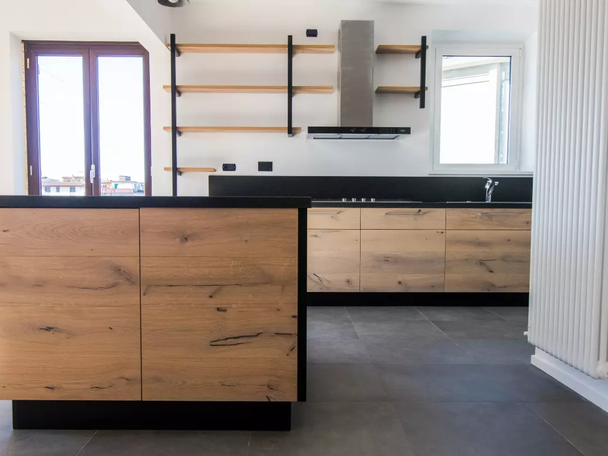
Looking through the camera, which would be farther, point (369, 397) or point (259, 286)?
point (369, 397)

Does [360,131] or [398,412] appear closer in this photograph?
[398,412]

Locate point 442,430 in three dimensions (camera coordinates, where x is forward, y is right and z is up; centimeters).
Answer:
(149, 50, -73)

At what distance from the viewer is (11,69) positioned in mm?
3904

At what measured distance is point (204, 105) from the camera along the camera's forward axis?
12.7 feet

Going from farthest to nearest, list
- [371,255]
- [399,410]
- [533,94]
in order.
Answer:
[533,94], [371,255], [399,410]

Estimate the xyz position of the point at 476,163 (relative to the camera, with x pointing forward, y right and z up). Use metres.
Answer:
(4.12, 1.73, 0.65)

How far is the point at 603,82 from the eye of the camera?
1.59 m

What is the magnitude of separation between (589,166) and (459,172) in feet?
8.08

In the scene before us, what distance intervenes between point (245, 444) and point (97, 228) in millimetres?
887

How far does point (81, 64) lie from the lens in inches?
163

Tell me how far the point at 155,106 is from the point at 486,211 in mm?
3121

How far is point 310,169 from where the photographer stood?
12.9 ft

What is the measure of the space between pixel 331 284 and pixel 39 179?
3.17 metres

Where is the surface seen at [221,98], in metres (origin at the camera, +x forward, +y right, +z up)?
(3.86, -0.78, 1.22)

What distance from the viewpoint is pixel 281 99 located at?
3887 mm

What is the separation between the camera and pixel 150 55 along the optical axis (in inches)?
152

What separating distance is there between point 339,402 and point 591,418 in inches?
38.5

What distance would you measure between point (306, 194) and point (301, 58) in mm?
1275

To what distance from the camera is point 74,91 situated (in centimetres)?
415

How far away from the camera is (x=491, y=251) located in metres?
3.42

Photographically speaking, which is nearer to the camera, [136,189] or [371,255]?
[371,255]

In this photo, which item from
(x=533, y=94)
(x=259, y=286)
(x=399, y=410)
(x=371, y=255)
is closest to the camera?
(x=259, y=286)
